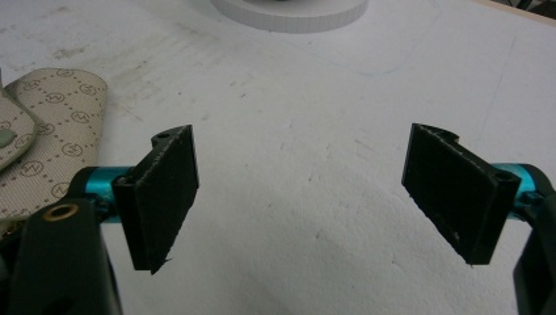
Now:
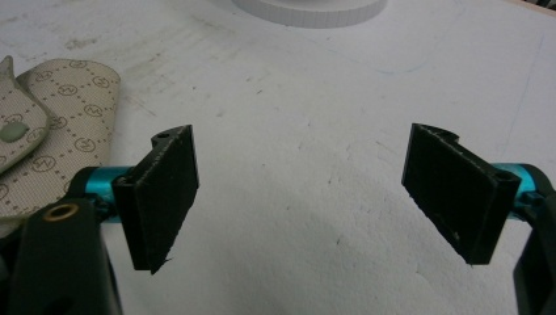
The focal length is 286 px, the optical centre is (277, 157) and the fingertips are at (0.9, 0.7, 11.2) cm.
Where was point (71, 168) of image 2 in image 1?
[58, 172]
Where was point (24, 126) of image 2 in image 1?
[12, 133]
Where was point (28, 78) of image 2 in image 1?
[16, 87]
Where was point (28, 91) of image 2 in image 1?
[16, 99]
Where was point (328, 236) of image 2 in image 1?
[308, 231]
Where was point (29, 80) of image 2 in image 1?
[17, 89]
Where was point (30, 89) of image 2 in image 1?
[18, 98]
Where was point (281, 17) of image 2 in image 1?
[264, 23]
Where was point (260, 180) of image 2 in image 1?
[243, 179]
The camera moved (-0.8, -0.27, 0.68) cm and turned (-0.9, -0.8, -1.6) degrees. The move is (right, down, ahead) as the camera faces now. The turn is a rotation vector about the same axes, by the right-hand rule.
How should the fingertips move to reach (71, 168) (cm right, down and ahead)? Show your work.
Match in image 1: (58, 172)
Lens distortion: small
Without the rotation = (58, 172) rotated by (0.9, 0.8, 1.6) degrees = (64, 161)
Shift in x = 64 - 71 = -7 px, too small to triangulate
Depth ≈ 12.6 cm
Right of the camera = (x - centre x) · depth / focal length = (71 - 277) · 12.6 / 286 = -9.1 cm
Down from the camera = (y - centre y) · depth / focal length = (168 - 157) · 12.6 / 286 = 0.5 cm
From the fingertips = (right, down, depth) - fingertips = (-9.1, 0.5, 12.6) - (0.9, 0.7, 11.2) = (-10.0, -0.2, 1.4) cm
If I closed now, would that point be between the fingertips? no
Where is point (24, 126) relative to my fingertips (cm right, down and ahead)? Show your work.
Match in image 1: (12, 133)
Lens distortion: small
Without the rotation = (12, 133) rotated by (0.9, 0.8, 1.6) degrees = (20, 122)
Shift in x = 20 - 24 = -4 px, too small to triangulate
Depth ≈ 12.5 cm
Right of the camera ≈ -11.2 cm
Down from the camera ≈ -1.3 cm
From the fingertips = (right, down, depth) - fingertips = (-11.2, -1.3, 12.5) - (0.9, 0.7, 11.2) = (-12.1, -2.0, 1.3) cm
If I closed now, would that point be between the fingertips? no
